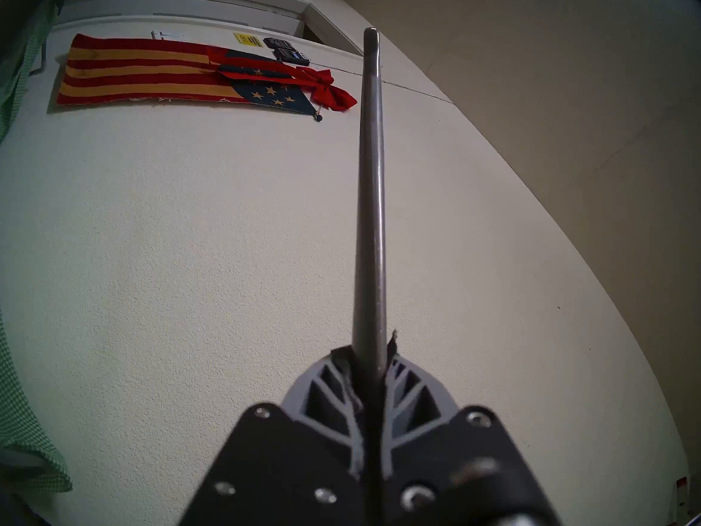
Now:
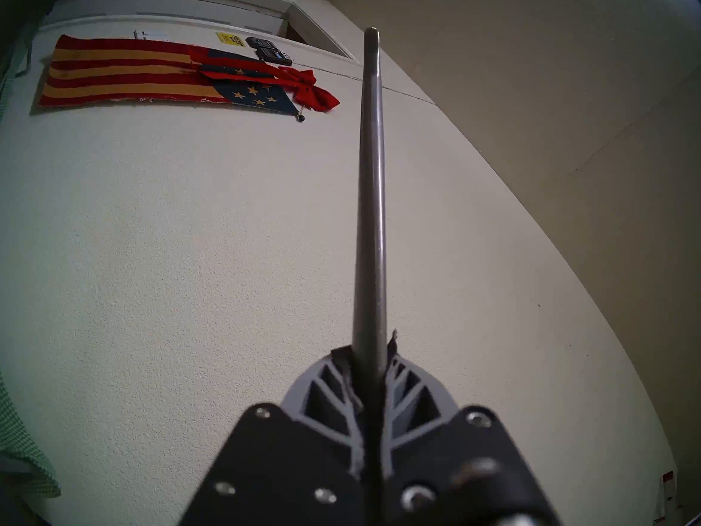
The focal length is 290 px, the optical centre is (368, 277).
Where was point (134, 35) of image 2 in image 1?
[152, 35]
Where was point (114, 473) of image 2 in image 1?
[130, 469]
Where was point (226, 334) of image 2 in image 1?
[244, 331]
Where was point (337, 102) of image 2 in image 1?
[354, 101]
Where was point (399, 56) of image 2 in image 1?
[415, 55]
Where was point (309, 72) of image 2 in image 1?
[327, 72]
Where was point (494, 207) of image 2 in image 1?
[513, 206]
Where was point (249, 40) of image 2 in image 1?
[266, 40]
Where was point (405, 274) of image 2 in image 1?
[423, 274]
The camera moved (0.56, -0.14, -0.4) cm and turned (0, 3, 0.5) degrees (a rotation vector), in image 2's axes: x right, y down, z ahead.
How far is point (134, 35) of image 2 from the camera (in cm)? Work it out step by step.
Match in image 1: (152, 35)
Lens distortion: too large to triangulate
Depth: about 68.2 cm
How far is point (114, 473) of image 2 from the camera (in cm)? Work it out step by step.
Match in image 1: (130, 469)
Lens distortion: too large to triangulate
Depth: about 27.2 cm
